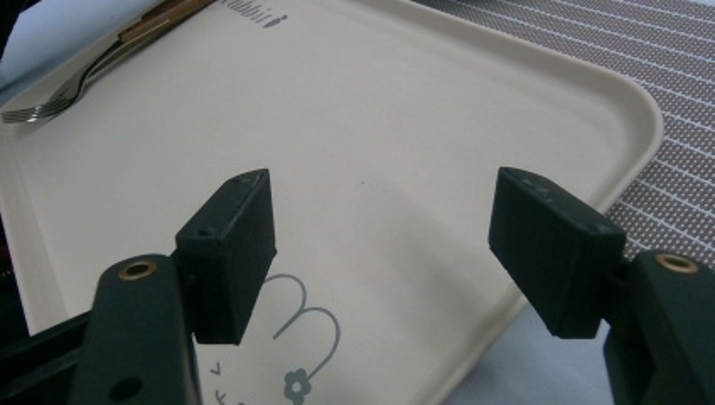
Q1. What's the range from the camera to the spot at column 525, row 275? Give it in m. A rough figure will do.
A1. About 0.09 meters

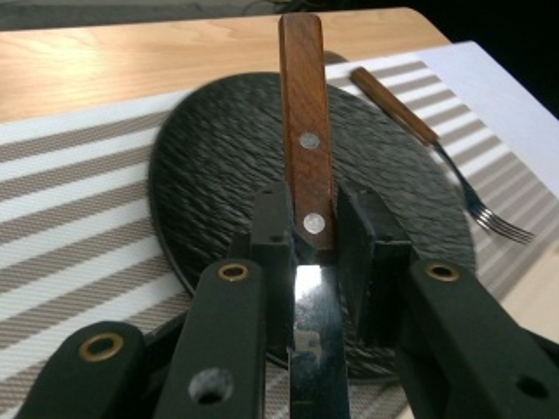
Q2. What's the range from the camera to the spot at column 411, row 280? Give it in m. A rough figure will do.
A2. About 0.07 meters

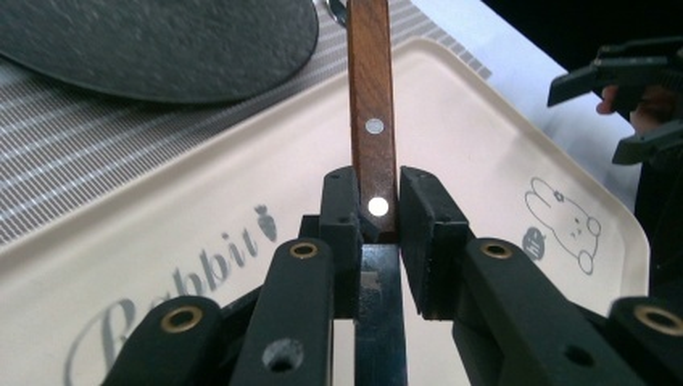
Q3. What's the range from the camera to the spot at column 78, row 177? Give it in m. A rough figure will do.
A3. About 0.16 meters

